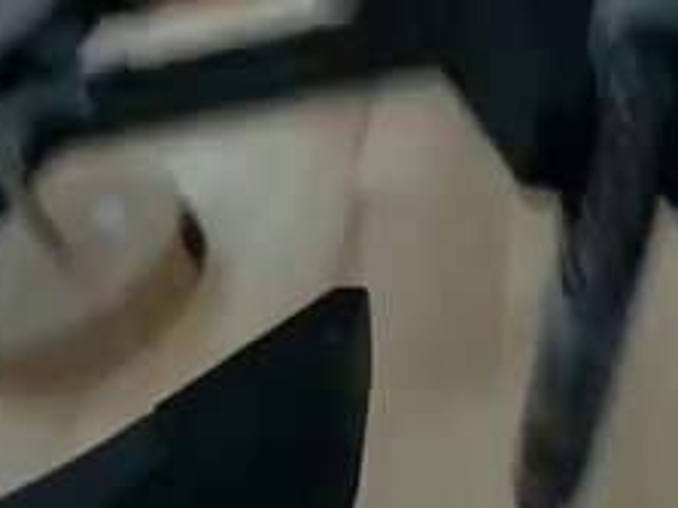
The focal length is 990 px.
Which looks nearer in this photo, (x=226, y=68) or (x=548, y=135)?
(x=548, y=135)

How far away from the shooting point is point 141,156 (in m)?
0.681

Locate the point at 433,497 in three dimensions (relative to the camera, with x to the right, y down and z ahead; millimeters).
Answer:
(38, 94, 389)

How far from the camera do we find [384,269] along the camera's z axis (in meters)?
0.503

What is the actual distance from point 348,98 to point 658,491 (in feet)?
1.197

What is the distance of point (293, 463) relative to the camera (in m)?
0.078

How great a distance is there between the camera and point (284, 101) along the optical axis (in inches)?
26.43

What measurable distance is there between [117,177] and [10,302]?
9.8 cm

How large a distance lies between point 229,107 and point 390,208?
0.198 meters

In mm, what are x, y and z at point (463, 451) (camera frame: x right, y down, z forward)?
(51, 79, 399)

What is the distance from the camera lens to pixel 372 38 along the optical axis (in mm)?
668

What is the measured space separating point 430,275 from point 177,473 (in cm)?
42.1

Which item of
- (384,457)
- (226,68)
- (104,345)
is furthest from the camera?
(226,68)

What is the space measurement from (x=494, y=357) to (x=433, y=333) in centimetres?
3.6

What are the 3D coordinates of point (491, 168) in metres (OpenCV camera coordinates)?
(0.084, -0.046, 0.532)

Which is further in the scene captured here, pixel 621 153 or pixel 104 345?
pixel 104 345

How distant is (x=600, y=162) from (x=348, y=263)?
0.438 m

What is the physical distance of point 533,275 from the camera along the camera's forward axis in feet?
1.504

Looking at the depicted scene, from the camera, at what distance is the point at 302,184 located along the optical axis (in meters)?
0.589

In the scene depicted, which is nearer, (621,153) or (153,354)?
(621,153)

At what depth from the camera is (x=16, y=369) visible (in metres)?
0.519

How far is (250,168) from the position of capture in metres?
0.622

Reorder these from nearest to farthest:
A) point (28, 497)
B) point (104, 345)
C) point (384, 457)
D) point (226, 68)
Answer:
point (28, 497), point (384, 457), point (104, 345), point (226, 68)
